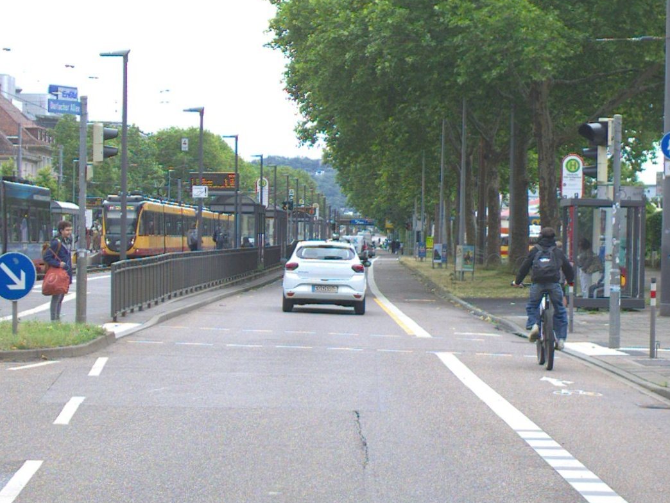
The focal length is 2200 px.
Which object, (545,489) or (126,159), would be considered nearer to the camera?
(545,489)

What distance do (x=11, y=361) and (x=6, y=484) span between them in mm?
11447

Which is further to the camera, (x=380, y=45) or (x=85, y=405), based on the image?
(x=380, y=45)

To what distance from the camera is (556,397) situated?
75.9 feet

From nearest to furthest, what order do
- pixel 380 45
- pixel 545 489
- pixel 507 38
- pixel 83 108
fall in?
pixel 545 489, pixel 83 108, pixel 507 38, pixel 380 45

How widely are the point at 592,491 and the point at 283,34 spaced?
58529mm

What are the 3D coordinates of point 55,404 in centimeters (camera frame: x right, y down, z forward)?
(-258, 140, 2026)

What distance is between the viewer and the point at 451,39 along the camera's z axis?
198 feet

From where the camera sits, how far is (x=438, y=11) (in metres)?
61.1

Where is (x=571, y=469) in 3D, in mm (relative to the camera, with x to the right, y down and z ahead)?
(1731, 1579, 16077)

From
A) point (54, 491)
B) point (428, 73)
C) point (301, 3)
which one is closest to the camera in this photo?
point (54, 491)

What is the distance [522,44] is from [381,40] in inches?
192

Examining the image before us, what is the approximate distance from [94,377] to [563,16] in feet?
120

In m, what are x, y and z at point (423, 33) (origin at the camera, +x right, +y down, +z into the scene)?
(2.52, -6.21, 63.10)

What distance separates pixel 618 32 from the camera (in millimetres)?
62651

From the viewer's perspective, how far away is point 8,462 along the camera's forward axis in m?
15.3

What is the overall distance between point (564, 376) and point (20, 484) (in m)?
13.4

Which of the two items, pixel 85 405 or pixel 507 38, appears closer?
pixel 85 405

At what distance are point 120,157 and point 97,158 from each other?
13.6 inches

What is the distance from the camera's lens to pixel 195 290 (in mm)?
47374

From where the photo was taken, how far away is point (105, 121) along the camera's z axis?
3336 cm

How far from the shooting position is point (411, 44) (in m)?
60.8

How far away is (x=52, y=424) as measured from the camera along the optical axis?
60.1ft
